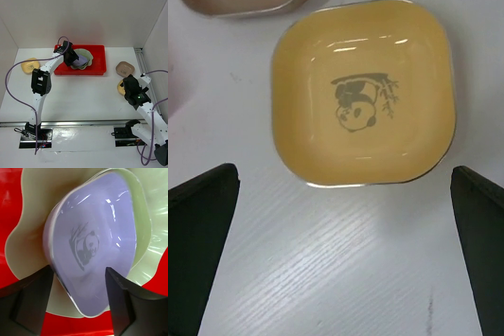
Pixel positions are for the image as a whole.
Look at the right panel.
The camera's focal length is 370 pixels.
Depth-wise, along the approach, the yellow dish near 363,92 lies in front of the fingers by 14.5 centimeters.
